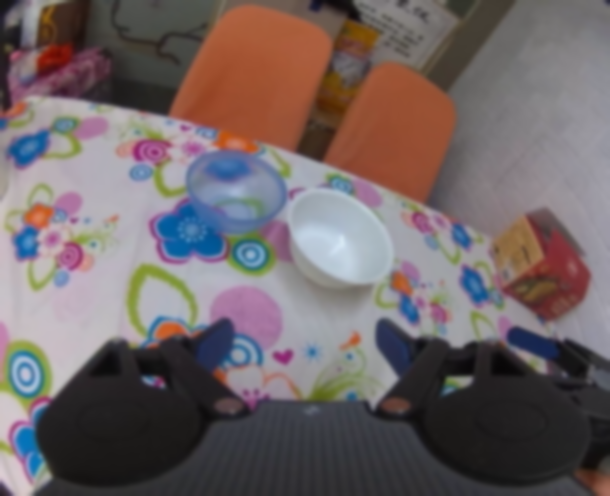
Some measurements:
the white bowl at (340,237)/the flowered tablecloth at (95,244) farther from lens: The white bowl.
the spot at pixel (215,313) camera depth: 219 mm.
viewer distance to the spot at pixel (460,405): 55 mm.
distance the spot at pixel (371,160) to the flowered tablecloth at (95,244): 765 mm.
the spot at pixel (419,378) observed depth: 73 mm.
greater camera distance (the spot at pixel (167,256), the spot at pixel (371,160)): The spot at pixel (371,160).
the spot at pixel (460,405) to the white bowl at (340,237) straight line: 273 mm.
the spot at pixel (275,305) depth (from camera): 247 mm.
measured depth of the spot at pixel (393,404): 61 mm.
